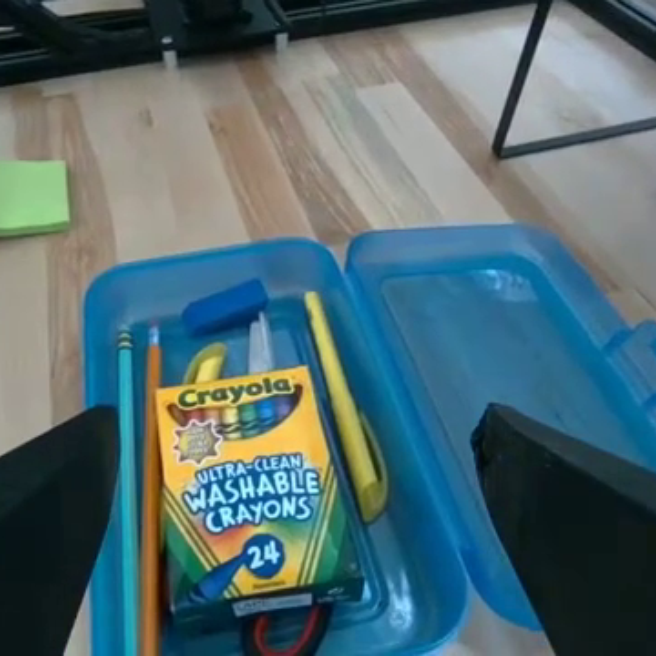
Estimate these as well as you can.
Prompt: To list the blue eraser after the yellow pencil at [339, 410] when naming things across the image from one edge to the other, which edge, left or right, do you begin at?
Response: right

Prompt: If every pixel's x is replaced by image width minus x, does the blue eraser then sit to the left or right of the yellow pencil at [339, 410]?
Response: right

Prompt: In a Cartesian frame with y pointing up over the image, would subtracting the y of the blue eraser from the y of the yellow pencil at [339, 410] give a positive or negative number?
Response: negative

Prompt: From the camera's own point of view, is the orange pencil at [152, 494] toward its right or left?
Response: left

